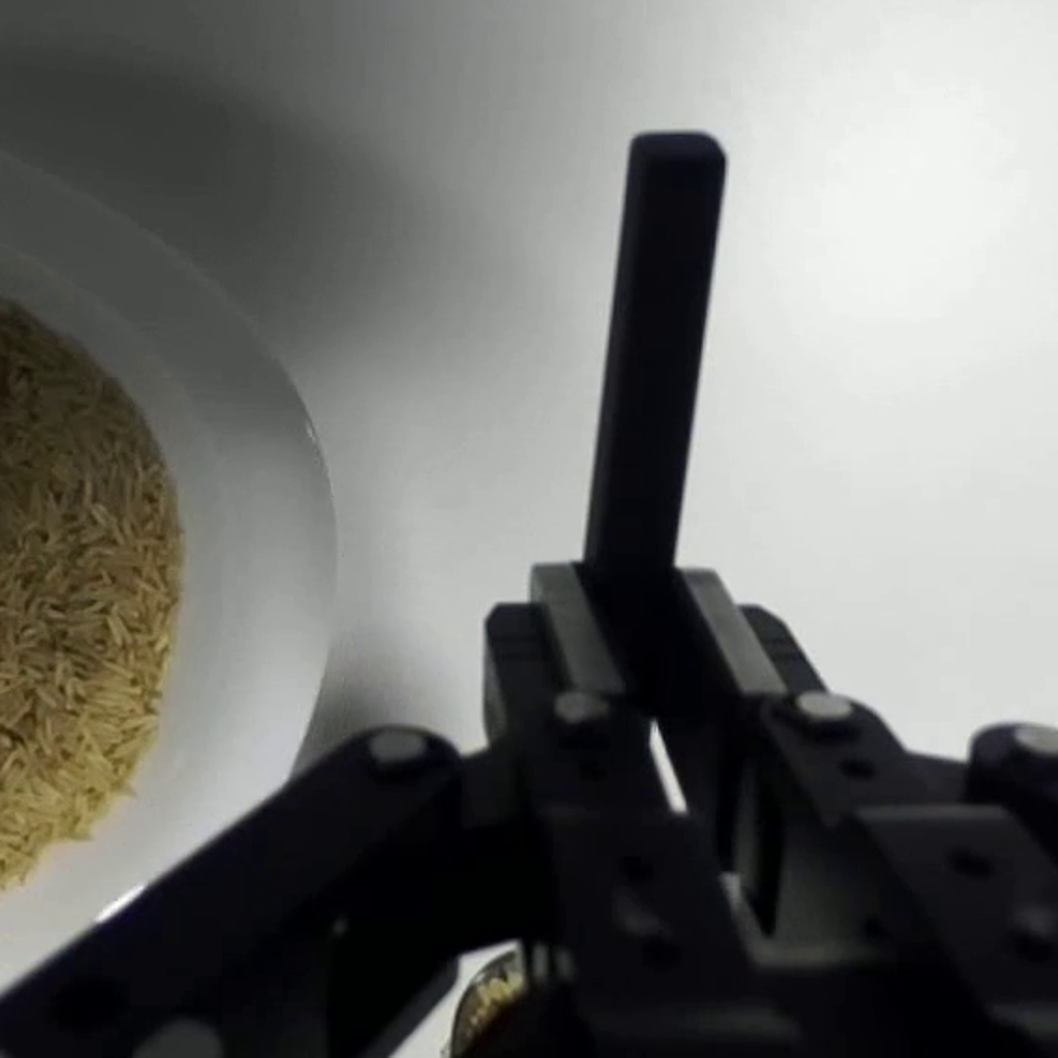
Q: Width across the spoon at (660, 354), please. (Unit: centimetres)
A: roughly 1.1 cm
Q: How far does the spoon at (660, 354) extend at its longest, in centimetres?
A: roughly 5.4 cm
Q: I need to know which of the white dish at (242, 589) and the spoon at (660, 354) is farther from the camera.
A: the white dish
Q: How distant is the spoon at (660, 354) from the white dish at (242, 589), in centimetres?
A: roughly 16.2 cm
